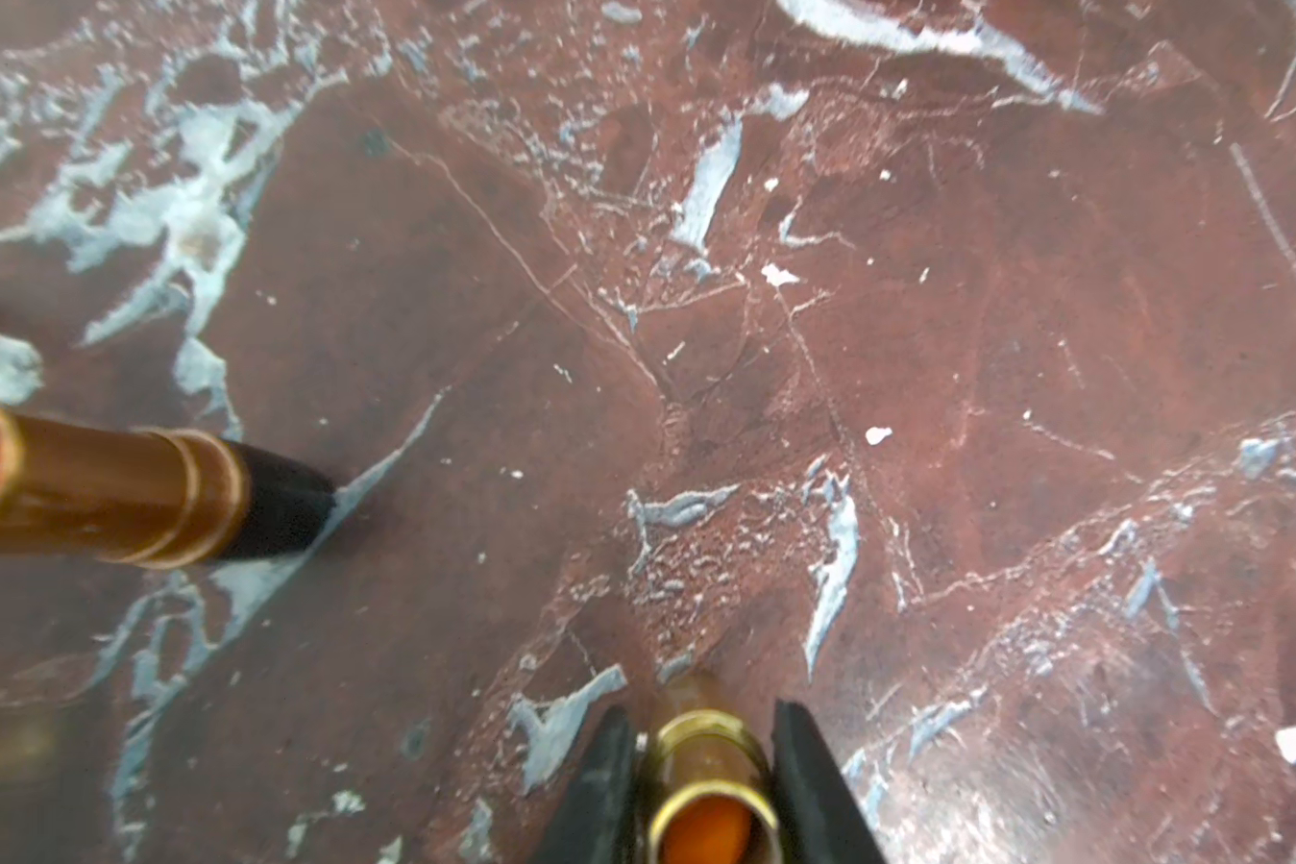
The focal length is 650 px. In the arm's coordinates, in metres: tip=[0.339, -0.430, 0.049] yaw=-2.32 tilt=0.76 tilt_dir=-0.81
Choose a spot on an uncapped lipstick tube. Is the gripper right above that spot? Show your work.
Uncapped lipstick tube: pixel (703, 838)
Spot straight below the gripper: (702, 729)
Error right in the image ≈ -0.001 m
Error up in the image ≈ -0.008 m
Image right, in the arm's axes = (cos(yaw), sin(yaw)) = (cos(-2.32), sin(-2.32)) = (-0.681, -0.732)
Image up, in the arm's axes = (-sin(yaw), cos(yaw)) = (0.732, -0.681)
Move = error right × image right + error up × image up = -0.001 × (-0.681, -0.732) + (-0.008) × (0.732, -0.681) = (-0.005, 0.006) m
Goal = tip + move = (0.339, -0.430) + (-0.005, 0.006) = (0.334, -0.424) m
Distance to move = √((-0.005)² + 0.006²) = 0.008 m
Lined up (within 0.02 m)? 0.008 < 0.02, so yes
